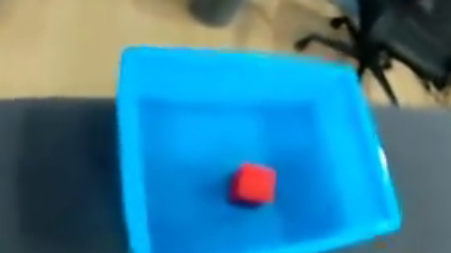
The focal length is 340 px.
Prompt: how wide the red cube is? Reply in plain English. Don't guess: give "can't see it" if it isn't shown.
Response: The width of the red cube is 3.7 centimeters.

